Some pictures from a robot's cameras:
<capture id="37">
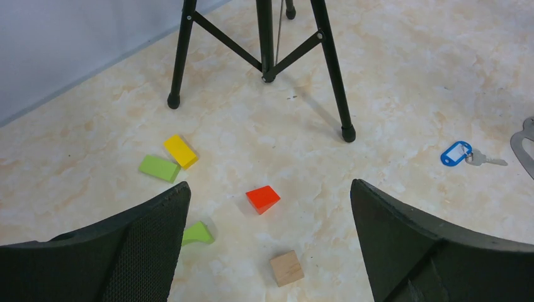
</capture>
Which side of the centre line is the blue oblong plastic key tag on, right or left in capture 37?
right
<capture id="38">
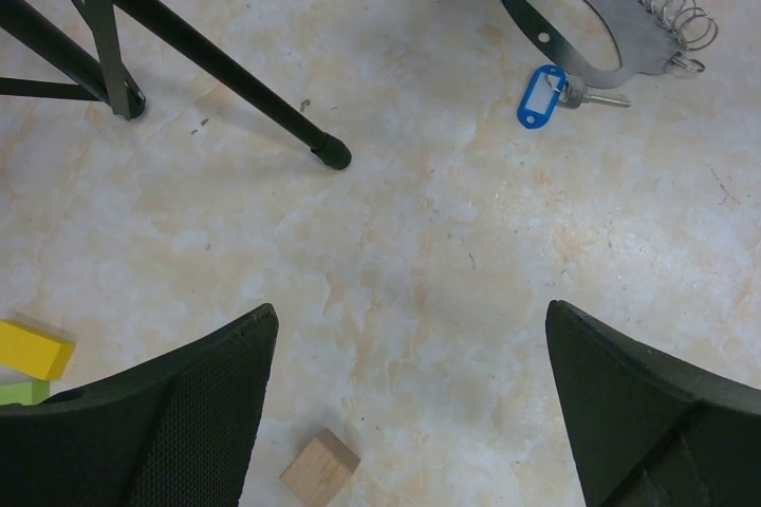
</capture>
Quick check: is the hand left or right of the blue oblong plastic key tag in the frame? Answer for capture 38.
left
